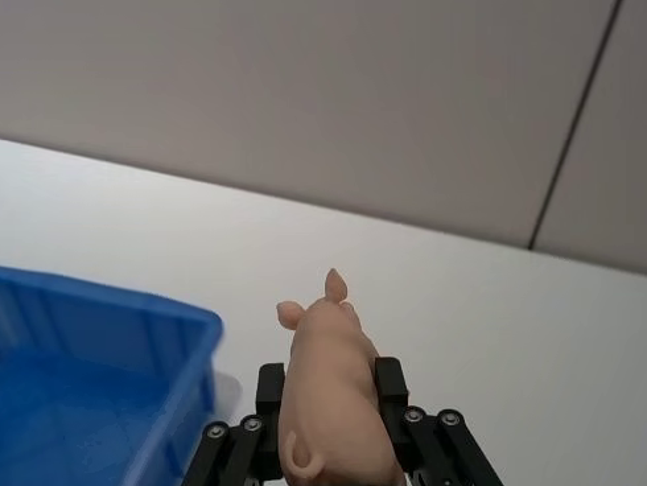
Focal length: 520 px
Q1. What's the difference between how far the point at (233, 229) is and how far the point at (392, 395) is from the camera?
A1. approximately 34.5 cm

Q2. Is the pink pig doll at (332, 386) set back farther from the camera than the point at (213, 153)?
A2. no

Q3. Give me the depth of the point at (608, 16).
A3. approximately 36.8 cm

Q4. What's the z-distance of the point at (322, 271) from the camera?
A4. approximately 45.6 cm

Q5. How far is the point at (523, 32) from me, looking through this camera?
A5. approximately 39.1 cm

Q6. Looking at this photo, what's the depth of the point at (24, 398)?
A6. approximately 33.9 cm

